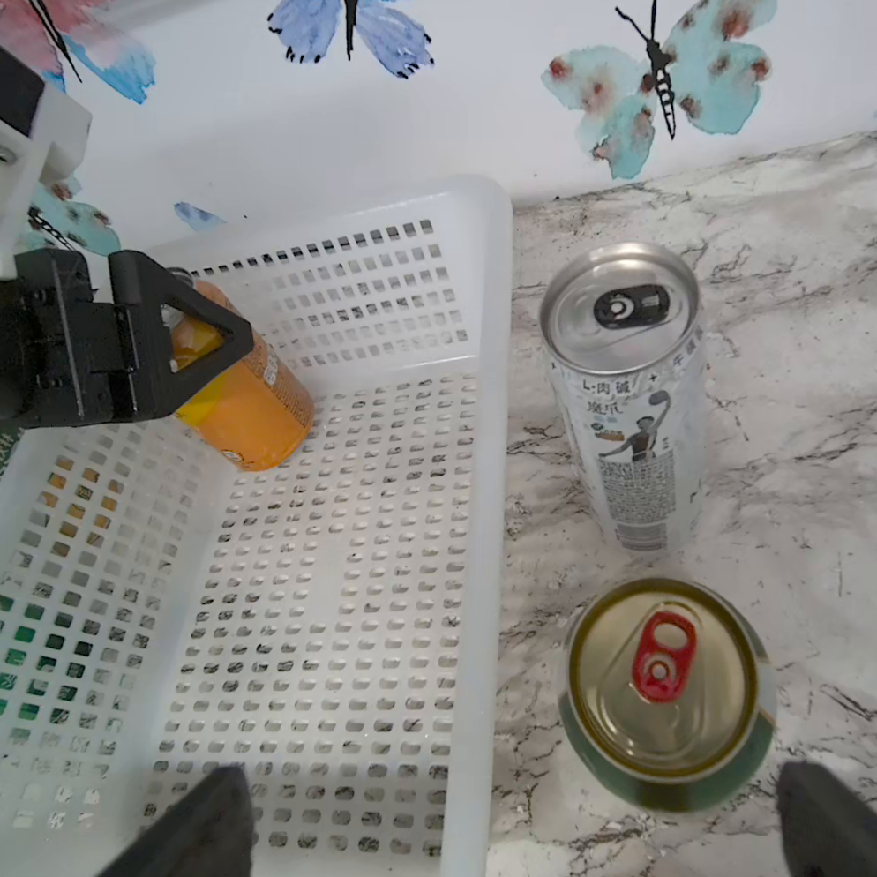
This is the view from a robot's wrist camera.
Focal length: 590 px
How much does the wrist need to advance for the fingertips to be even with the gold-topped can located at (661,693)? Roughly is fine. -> About 6 cm, forward only.
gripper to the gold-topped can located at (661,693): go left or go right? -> It's right for the gold-topped can located at (661,693).
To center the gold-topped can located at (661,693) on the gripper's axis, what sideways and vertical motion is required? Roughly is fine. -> It's 4 cm to the right and 4 cm down in the gripper's frame.
